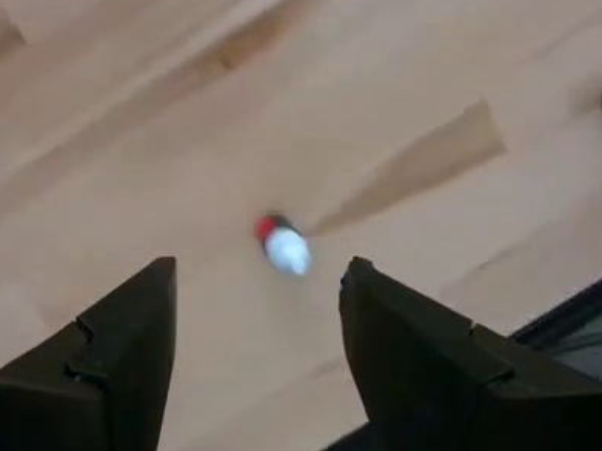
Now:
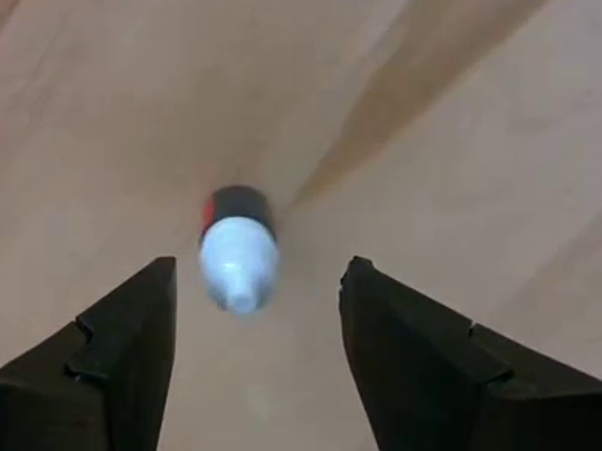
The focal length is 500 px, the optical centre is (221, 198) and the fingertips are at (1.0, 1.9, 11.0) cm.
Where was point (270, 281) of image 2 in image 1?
[304, 273]
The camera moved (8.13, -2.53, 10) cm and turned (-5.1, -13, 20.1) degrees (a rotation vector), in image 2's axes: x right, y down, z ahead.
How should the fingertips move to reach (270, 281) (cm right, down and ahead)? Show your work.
In image 1: (304, 273)
Lens distortion: small
With the camera's turn undone = (304, 273) rotated by (5.1, 13, -20.1) degrees = (439, 177)
Shift in x = 439 - 270 = 169 px
Pixels from centre = 439 - 221 = 218 px
Depth = (focal length × move right - pixels from centre × move ahead) / shift = (500 × 8.13 - 218 × 10) / 169 = (4065 - 2180) / 169 = 1885 / 169 = 11.2 cm
Right of the camera = (x - centre x) × depth / focal length = (270 - 221) × 11.2 / 500 = 1.1 cm
Down from the camera = (y - centre y) × depth / focal length = (281 - 198) × 11.2 / 500 = 1.9 cm
Offset = (right, down, depth) - fingertips = (1.1, 1.9, 11.2) - (1.0, 1.9, 11.0) = (0.1, 0.0, 0.2) cm
Between the fingers? yes
